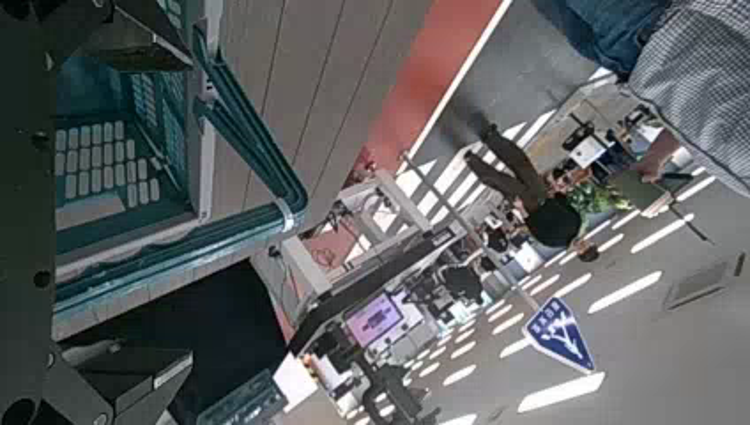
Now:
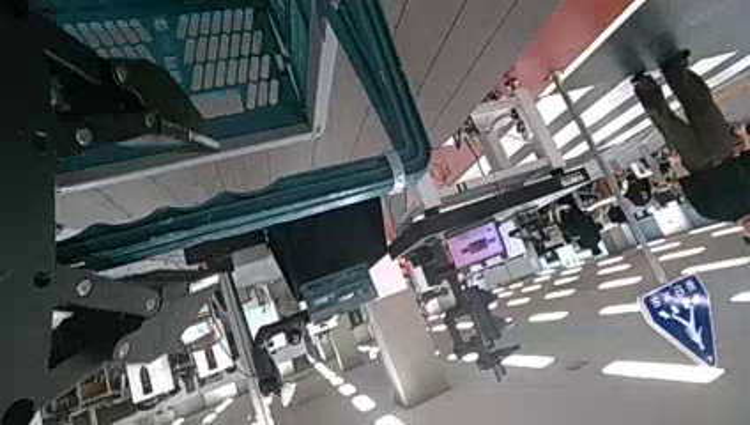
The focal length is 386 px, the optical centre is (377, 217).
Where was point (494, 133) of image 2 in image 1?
[366, 212]
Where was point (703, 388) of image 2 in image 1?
[595, 396]
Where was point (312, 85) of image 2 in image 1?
[194, 176]
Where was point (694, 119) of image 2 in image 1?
[518, 172]
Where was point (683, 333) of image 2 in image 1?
[564, 349]
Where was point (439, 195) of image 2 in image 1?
[328, 279]
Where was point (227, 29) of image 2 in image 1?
[98, 141]
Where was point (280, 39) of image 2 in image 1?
[153, 144]
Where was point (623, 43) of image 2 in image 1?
[449, 123]
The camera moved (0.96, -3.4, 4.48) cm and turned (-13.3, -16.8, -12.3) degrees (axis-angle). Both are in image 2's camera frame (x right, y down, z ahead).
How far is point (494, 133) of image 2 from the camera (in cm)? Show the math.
In image 1: (366, 212)
Lens distortion: small
Corrected for the turn = (366, 212) rotated by (13.3, 16.8, 12.3) degrees = (494, 129)
Disparity in y = 129 − 133 = -4 px, too small to triangulate
Depth by eye ≈ 267.3 cm
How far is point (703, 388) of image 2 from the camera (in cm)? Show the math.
In image 1: (595, 396)
Lens distortion: small
Corrected for the turn = (595, 396) rotated by (13.3, 16.8, 12.3) degrees = (700, 381)
Disparity in y = 381 − 388 = -7 px, too small to triangulate
Depth by eye ≈ 330.0 cm
